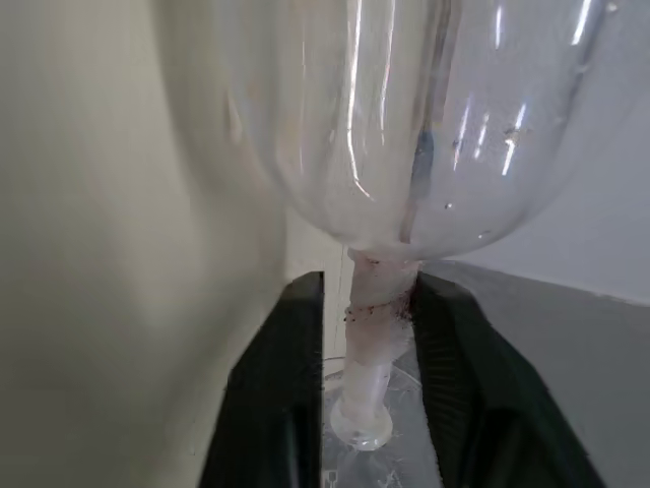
The estimated distance from the surface at (507, 136) to the surface at (409, 296) is 4 cm.
The 3D distance between the surface at (253, 347) and the surface at (368, 399) comes to 5 cm.
From the camera's viewpoint, the closer of the surface at (393, 355) and the surface at (507, 136) is the surface at (507, 136).
Of the surface at (449, 332) and the surface at (409, 296), the camera is farther from the surface at (409, 296).
The surface at (368, 399) sits 11 cm from the camera.
The distance between the lens and the surface at (253, 347) is 7 cm.
The scene depth at the surface at (503, 348) is 7 cm.
